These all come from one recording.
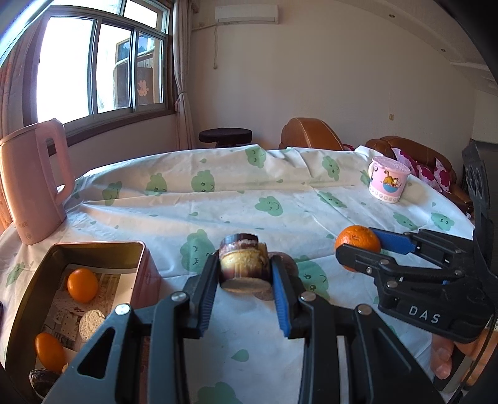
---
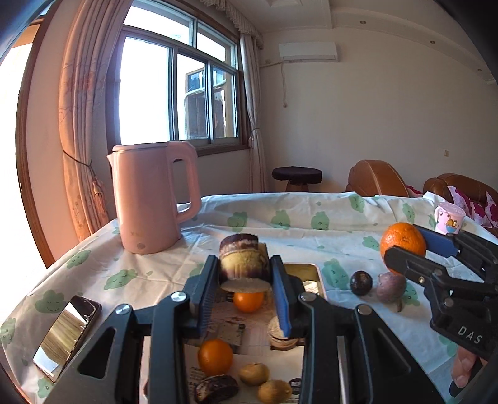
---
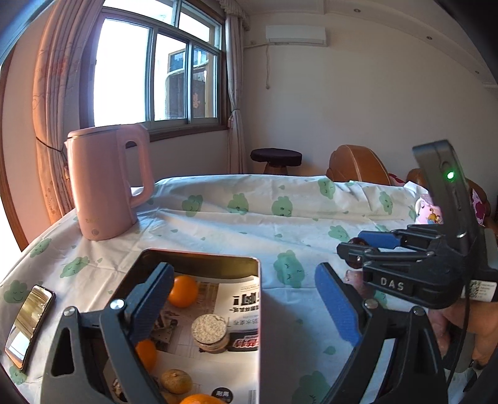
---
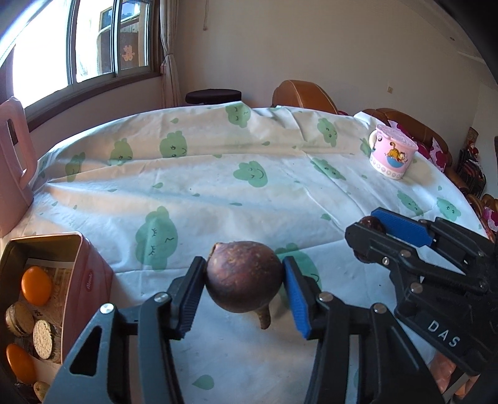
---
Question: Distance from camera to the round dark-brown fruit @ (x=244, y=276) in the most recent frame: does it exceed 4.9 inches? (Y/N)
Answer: N

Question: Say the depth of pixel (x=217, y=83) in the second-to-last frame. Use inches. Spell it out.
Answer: seventy-four inches

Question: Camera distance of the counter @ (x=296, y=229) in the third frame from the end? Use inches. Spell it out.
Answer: sixteen inches

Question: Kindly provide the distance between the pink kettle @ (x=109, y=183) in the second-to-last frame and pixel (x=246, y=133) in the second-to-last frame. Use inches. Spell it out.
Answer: ninety-five inches

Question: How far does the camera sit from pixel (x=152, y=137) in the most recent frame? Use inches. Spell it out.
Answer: ten inches

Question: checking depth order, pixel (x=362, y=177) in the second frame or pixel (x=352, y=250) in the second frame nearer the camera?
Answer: pixel (x=352, y=250) in the second frame

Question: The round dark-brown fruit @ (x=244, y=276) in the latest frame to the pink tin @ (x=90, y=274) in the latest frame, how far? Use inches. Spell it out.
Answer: four inches

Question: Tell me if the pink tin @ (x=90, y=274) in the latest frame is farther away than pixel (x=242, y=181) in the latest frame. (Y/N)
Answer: N

